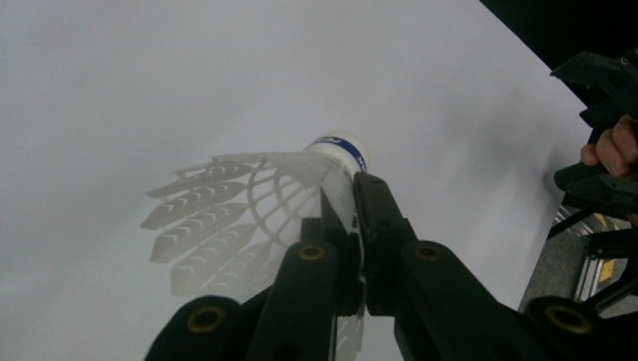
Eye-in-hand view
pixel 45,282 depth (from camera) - 19 cm
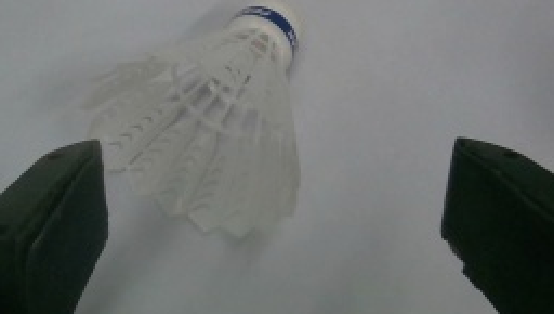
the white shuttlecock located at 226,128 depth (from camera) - 17 cm
